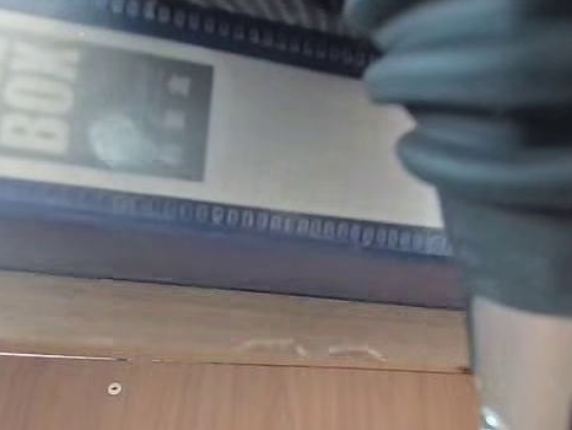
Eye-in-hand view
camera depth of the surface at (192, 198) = 0.07 metres
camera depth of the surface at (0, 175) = 0.06 metres
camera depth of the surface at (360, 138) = 0.08 metres
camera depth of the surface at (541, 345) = 0.06 metres
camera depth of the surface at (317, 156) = 0.07 metres
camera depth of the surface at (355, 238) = 0.07 metres
